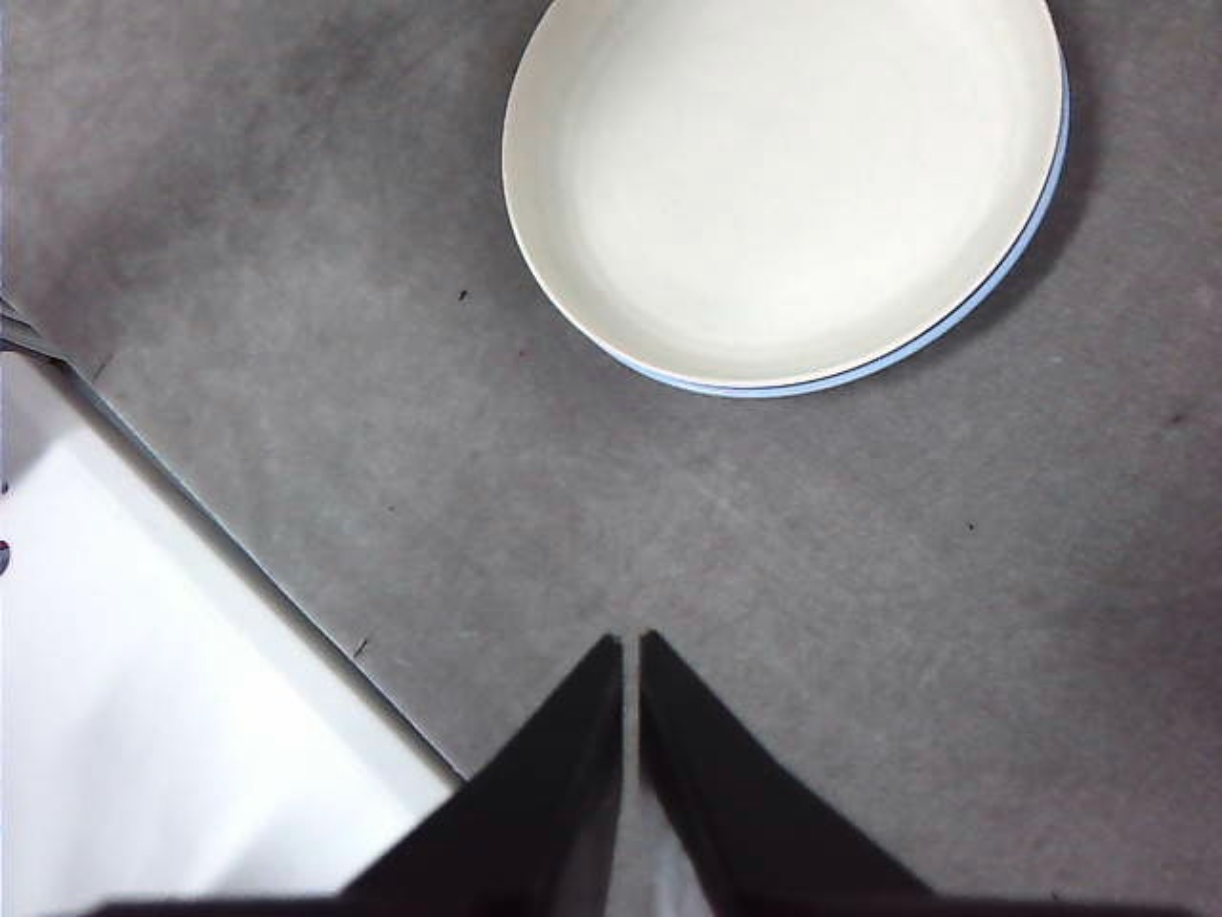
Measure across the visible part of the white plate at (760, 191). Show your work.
Physical span ≈ 19.8 cm
Edges: (506, 194), (1045, 194)
Apparent span = 1045 - 506 = 539 px
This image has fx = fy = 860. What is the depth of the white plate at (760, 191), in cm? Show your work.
Depth = focal length * physical span / apparent span = 860 * 19.8 / 539 = 31.6 cm
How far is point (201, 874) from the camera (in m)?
0.361
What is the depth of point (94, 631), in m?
0.410
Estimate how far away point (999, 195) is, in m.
0.298
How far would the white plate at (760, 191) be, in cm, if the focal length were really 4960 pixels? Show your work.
Depth = focal length * physical span / apparent span = 4960 * 19.8 / 539 = 182.2 cm
